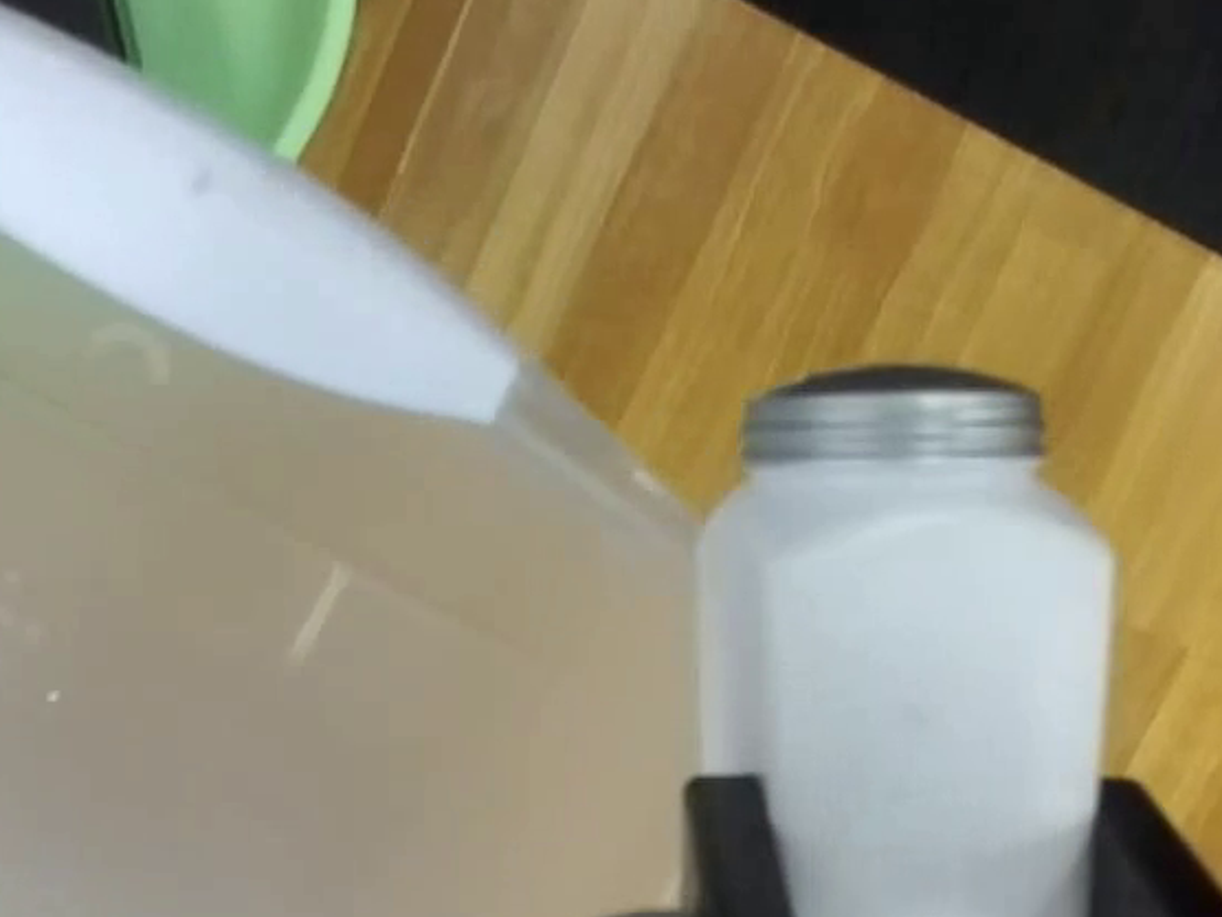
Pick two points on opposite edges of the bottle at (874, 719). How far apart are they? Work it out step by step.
Actual size ≈ 4.0 cm
Edge pixels: (702, 719), (1106, 719)
Size in pixels = 1106 − 702 = 404 px
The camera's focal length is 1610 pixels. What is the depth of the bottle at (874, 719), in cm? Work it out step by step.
Depth = focal length × actual size / size in pixels = 1610 × 4.0 / 404 = 15.9 cm
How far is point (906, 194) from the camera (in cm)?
44.9
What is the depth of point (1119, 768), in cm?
51.4
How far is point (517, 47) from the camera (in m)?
0.42
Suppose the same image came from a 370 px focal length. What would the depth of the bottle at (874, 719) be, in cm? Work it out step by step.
Depth = focal length × actual size / size in pixels = 370 × 4.0 / 404 = 3.7 cm
